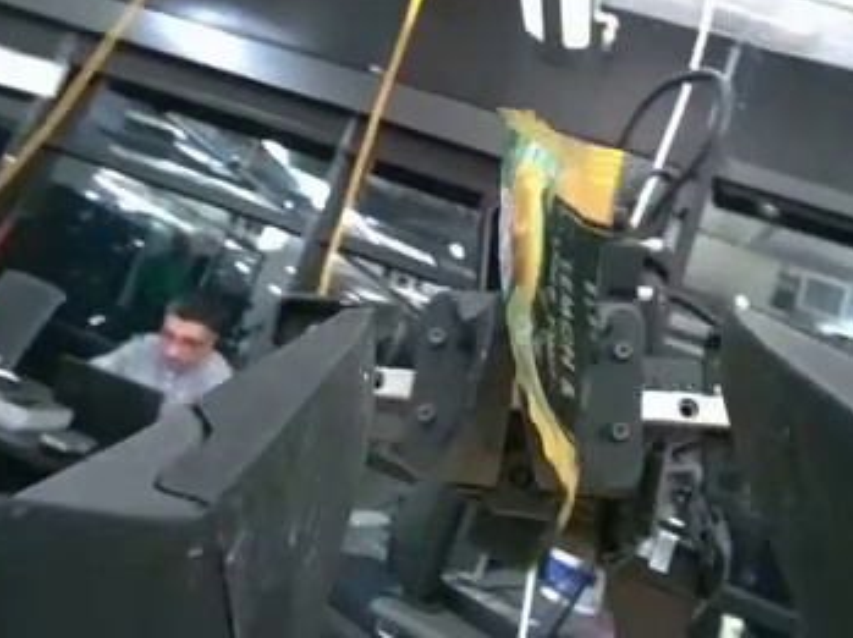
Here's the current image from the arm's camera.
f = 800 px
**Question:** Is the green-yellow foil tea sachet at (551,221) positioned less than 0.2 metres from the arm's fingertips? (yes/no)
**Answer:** Yes

